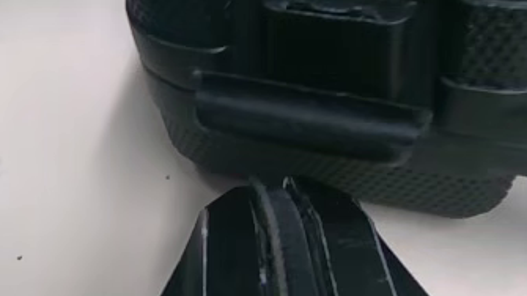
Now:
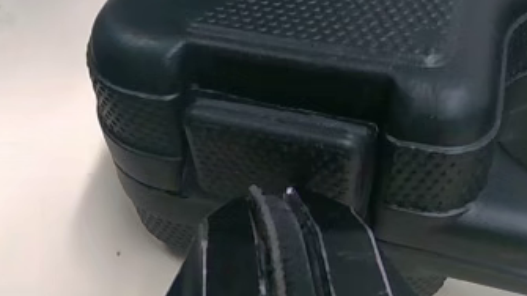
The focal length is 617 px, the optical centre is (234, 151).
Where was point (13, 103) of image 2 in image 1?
[39, 37]
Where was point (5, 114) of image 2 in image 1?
[31, 48]
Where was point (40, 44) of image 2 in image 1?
out of view
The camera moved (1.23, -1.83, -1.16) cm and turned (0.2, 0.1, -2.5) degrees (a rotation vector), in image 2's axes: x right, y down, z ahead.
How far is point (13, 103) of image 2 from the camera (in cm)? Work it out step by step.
Same point in image 1: (39, 37)
Lens distortion: small
With the camera's turn undone = (39, 37) rotated by (-0.2, -0.1, 2.5) degrees = (43, 31)
Disparity in y = 31 - 103 = -72 px
Pixels from centre = 31 - 151 = -120 px
Depth = (focal length × move down - pixels from centre × move ahead) / disparity = (617 × (-1.83) - (-120) × (-1.16)) / (-72) = (-1129.11 - 139.2) / (-72) = -1268.31 / (-72) = 17.6 cm
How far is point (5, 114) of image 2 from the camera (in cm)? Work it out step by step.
Same point in image 1: (31, 48)
Lens distortion: small
With the camera's turn undone = (31, 48) rotated by (-0.2, -0.1, 2.5) degrees = (35, 41)
Disparity in y = 41 - 114 = -73 px
Pixels from centre = 41 - 151 = -110 px
Depth = (focal length × move down - pixels from centre × move ahead) / disparity = (617 × (-1.83) - (-110) × (-1.16)) / (-73) = (-1129.11 - 127.6) / (-73) = -1256.71 / (-73) = 17.2 cm
